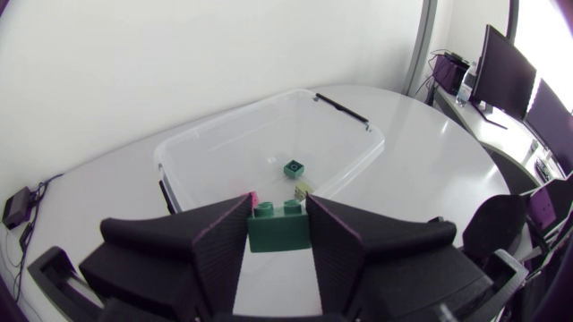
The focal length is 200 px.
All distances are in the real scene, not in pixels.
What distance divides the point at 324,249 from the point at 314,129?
0.319 metres

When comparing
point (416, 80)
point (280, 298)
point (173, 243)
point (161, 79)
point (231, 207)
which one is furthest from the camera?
point (416, 80)

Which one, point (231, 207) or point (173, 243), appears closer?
point (173, 243)

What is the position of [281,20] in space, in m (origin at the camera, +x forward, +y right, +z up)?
(0.547, 0.011, 0.393)

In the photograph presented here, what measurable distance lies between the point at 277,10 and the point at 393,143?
20.85 inches

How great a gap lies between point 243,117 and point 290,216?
0.238m

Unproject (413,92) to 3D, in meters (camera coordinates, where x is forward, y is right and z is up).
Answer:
(0.791, 0.645, 0.255)

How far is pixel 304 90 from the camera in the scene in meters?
0.358

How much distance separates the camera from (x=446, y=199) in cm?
36.7

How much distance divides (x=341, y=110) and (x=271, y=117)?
12.0 cm

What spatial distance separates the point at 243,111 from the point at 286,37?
42.2cm

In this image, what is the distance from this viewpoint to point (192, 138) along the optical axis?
0.265 metres

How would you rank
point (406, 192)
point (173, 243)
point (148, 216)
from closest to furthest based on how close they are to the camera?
point (173, 243), point (148, 216), point (406, 192)

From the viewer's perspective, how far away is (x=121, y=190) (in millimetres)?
380

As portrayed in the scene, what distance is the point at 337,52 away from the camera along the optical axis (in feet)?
2.443

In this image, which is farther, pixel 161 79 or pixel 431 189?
pixel 161 79

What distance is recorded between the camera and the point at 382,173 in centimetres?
44.4

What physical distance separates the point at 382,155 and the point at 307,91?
0.291 metres

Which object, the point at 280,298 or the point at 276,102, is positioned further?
the point at 276,102

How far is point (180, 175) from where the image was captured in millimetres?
269

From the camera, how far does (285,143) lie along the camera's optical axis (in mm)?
410

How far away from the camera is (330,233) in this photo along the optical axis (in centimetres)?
6.5

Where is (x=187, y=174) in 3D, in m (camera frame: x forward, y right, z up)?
(0.280, -0.135, -0.043)
